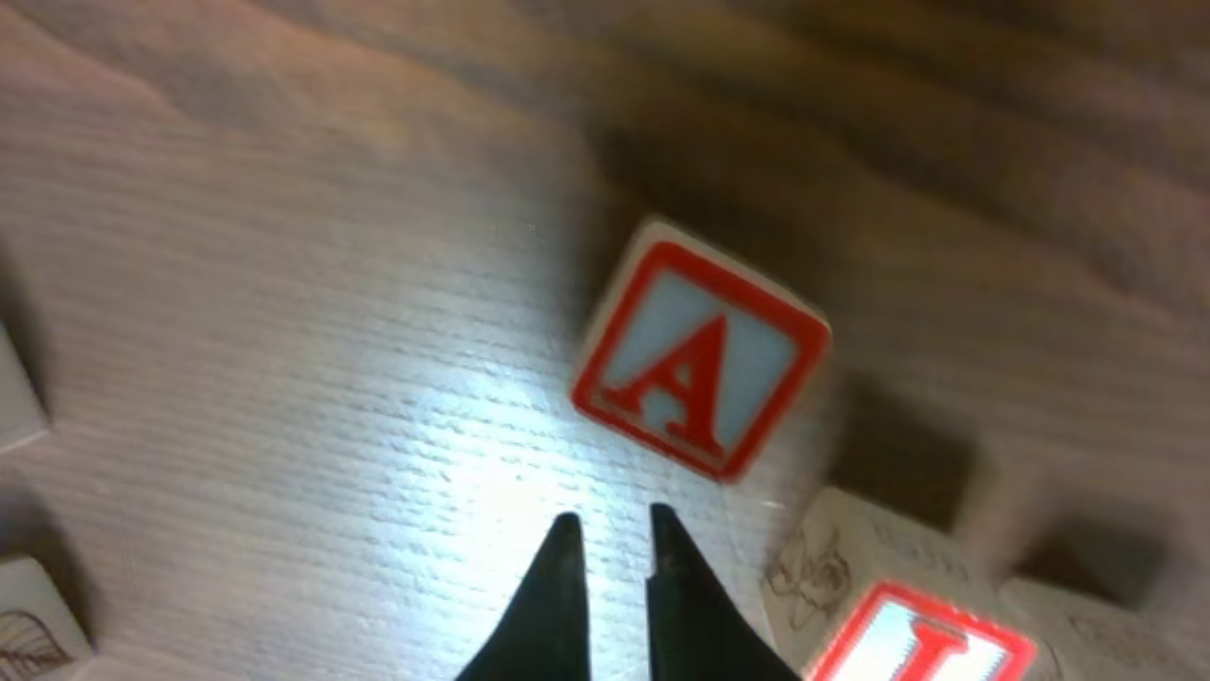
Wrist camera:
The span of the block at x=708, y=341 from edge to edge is 3.1 cm.
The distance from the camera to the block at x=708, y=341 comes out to 8.7 cm.
